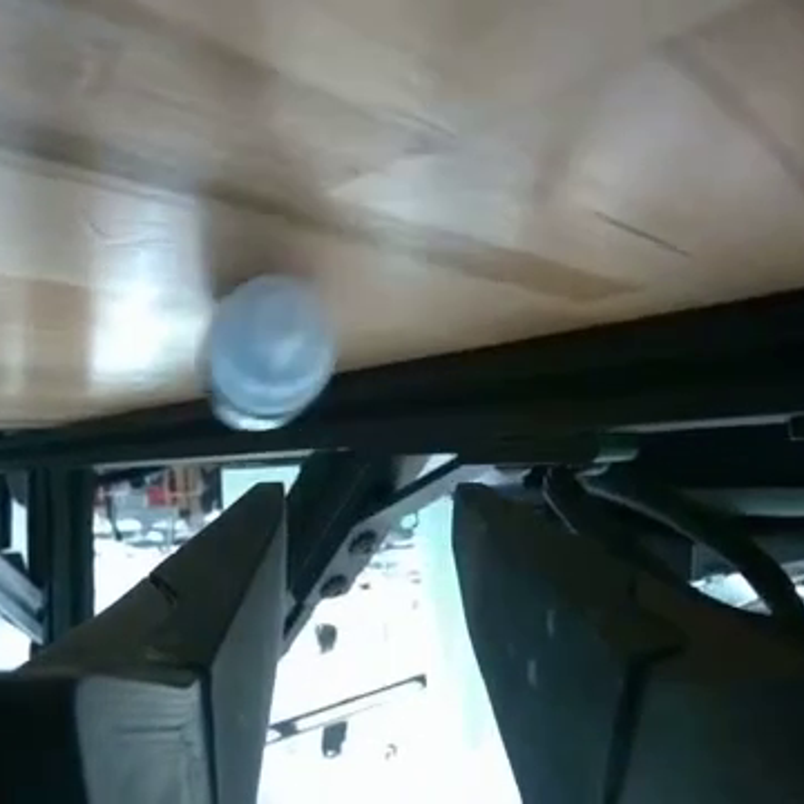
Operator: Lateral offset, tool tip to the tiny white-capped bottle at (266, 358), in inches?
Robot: 0.7 left
